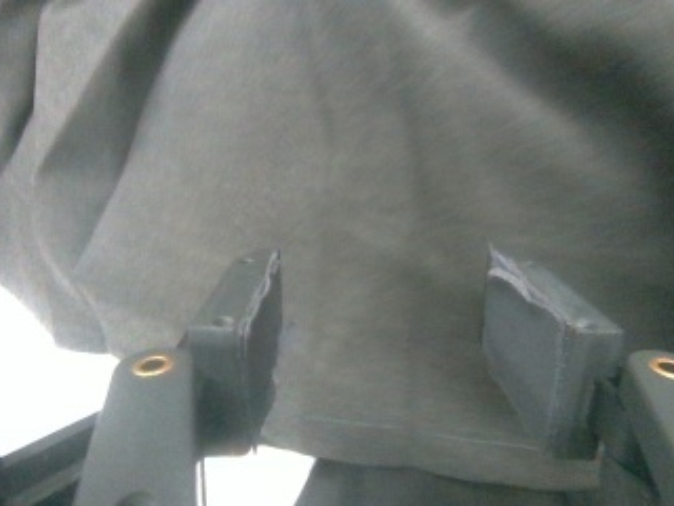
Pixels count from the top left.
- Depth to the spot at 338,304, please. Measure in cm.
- roughly 18.0 cm
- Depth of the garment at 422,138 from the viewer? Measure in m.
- roughly 0.169 m
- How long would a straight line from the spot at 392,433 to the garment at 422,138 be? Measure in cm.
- roughly 11.0 cm
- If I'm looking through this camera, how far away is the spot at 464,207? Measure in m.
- roughly 0.165 m
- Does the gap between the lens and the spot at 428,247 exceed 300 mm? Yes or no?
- no
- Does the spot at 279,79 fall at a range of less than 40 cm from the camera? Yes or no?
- yes
